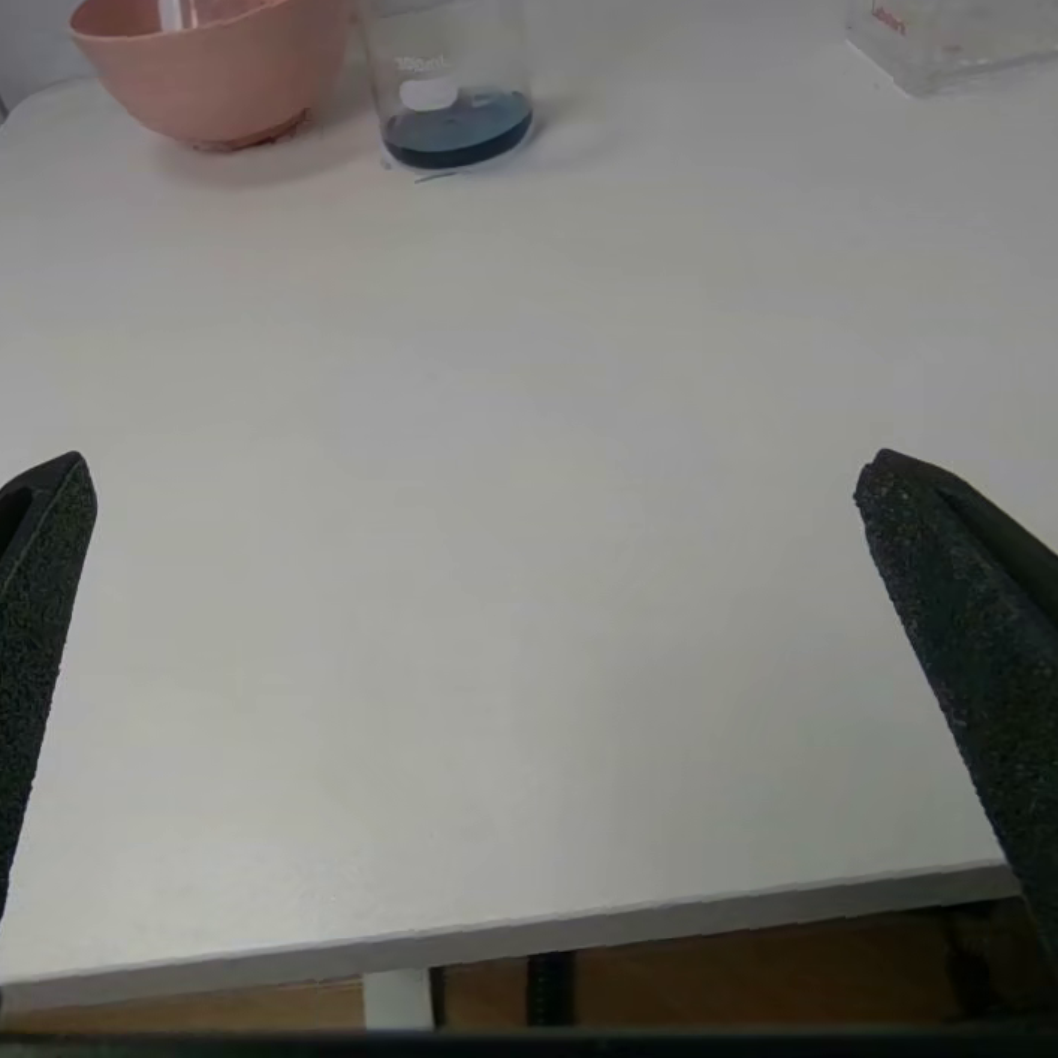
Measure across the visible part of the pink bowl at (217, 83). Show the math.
Physical size: about 12.2 cm
Edge pixels: (93, 65), (340, 65)
Apparent size = 340 - 93 = 247 px
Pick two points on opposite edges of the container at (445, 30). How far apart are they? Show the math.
Physical size: about 7.0 cm
Edge pixels: (372, 78), (527, 63)
Apparent size = sqrt((527 - 372)^2 + (78 - 63)^2) = 156 px
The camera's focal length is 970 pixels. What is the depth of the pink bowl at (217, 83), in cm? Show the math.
Distance from the camera = focal length * physical size / apparent size = 970 * 12.2 / 247 = 47.9 cm
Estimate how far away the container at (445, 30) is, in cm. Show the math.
Distance from the camera = focal length * physical size / apparent size = 970 * 7.0 / 156 = 43.5 cm
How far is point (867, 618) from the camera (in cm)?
24.4
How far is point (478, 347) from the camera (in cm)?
35.4
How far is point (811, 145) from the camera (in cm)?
40.7
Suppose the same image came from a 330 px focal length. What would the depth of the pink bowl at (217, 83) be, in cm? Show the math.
Distance from the camera = focal length * physical size / apparent size = 330 * 12.2 / 247 = 16.3 cm
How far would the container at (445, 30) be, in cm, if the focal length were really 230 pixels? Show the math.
Distance from the camera = focal length * physical size / apparent size = 230 * 7.0 / 156 = 10.3 cm
